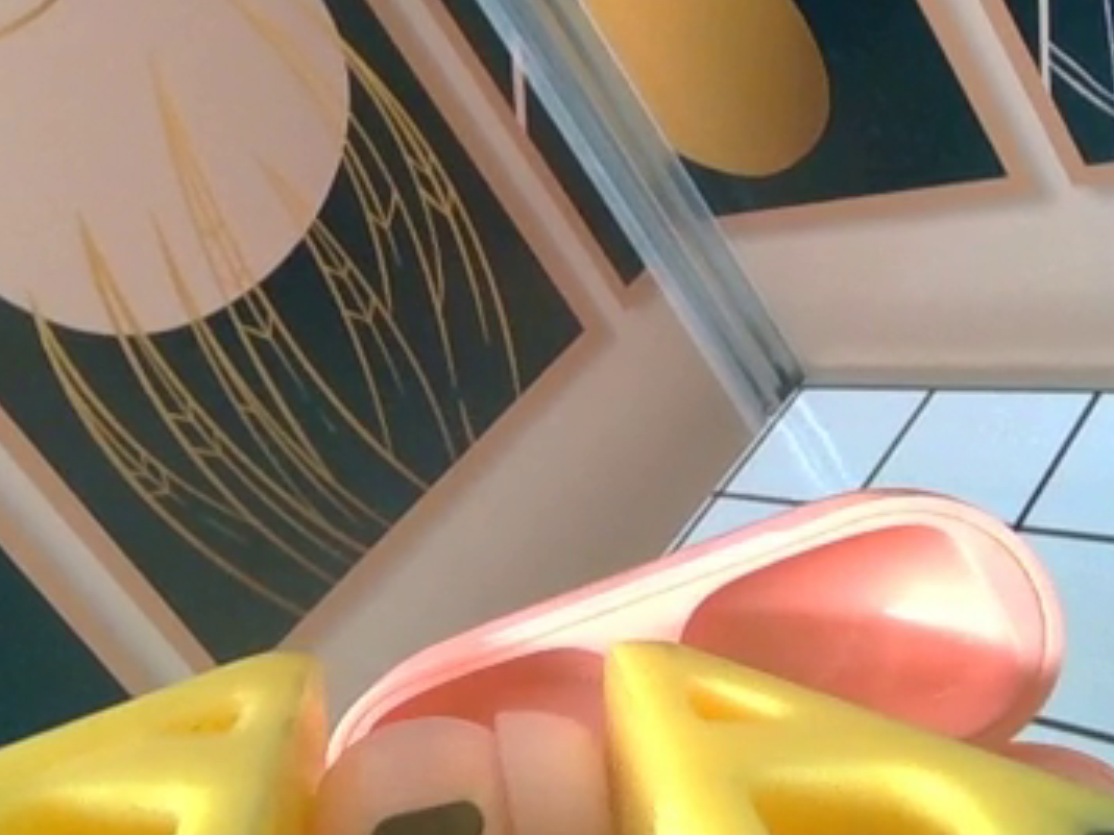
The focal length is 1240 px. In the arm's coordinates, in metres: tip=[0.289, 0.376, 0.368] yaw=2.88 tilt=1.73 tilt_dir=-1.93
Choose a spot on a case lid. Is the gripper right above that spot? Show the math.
Case lid: pixel (833, 614)
Spot straight below the gripper: (467, 712)
Gap right in the picture ≈ 0.026 m
Gap up in the picture ≈ 0.006 m
Picture right, in the arm's axes = (cos(yaw), sin(yaw)) = (cos(2.88), sin(2.88)) = (-0.966, 0.259)
Picture up, in the arm's axes = (-sin(yaw), cos(yaw)) = (-0.259, -0.966)
Move = gap right * picture right + gap up * picture up = 0.026 * (-0.966, 0.259) + 0.006 * (-0.259, -0.966) = (-0.027, 0.001) m
New position = tip + move = (0.289, 0.376) + (-0.027, 0.001) = (0.262, 0.377) m
Length of the move = sqrt((-0.027)^2 + 0.001^2) = 0.027 m
Lined up (within 0.02 m)? 0.027 >= 0.02, so no
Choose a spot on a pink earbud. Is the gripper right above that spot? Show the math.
Pink earbud: pixel (449, 820)
Spot straight below the gripper: (467, 712)
Gap right in the picture ≈ -0.001 m
Gap up in the picture ≈ -0.012 m
Picture right, in the arm's axes = (cos(yaw), sin(yaw)) = (cos(2.88), sin(2.88)) = (-0.966, 0.259)
Picture up, in the arm's axes = (-sin(yaw), cos(yaw)) = (-0.259, -0.966)
Move = gap right * picture right + gap up * picture up = -0.001 * (-0.966, 0.259) + (-0.012) * (-0.259, -0.966) = (0.004, 0.011) m
New position = tip + move = (0.289, 0.376) + (0.004, 0.011) = (0.293, 0.387) m
Length of the move = sqrt(0.004^2 + 0.011^2) = 0.012 m
Lined up (within 0.02 m)? 0.012 < 0.02, so yes
